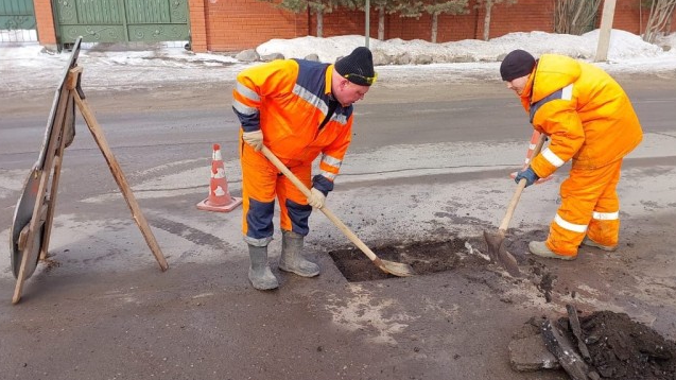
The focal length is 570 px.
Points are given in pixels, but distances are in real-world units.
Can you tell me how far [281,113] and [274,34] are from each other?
52.6 ft

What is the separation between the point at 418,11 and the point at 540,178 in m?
15.0

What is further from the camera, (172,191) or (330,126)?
(172,191)

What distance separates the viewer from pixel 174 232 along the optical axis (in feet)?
15.1

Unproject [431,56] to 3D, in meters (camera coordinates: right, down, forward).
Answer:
(2.90, -4.14, 17.81)

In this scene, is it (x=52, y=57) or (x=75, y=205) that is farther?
(x=52, y=57)

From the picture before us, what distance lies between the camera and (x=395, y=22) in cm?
1986

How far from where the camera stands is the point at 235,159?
6.74 metres

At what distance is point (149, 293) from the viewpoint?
3.63m

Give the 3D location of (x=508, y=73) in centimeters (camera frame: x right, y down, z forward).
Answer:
(112, -76, 377)

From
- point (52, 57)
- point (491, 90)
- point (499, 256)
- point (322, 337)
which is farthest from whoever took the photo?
point (52, 57)

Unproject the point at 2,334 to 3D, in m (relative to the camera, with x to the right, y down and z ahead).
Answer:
(-1.86, 0.80, 3.15)

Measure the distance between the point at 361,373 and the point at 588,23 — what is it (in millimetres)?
22251

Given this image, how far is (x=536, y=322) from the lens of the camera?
10.6 feet

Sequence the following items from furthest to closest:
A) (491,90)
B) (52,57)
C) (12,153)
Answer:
1. (52,57)
2. (491,90)
3. (12,153)

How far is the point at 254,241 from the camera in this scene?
367cm

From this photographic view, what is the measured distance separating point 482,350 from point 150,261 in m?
2.37

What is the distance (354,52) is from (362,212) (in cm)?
203

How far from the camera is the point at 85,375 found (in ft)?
9.29

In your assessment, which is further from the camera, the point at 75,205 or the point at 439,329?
the point at 75,205

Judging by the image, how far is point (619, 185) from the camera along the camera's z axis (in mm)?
5906

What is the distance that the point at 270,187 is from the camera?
11.7 ft

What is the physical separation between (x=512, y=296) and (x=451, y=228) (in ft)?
3.68
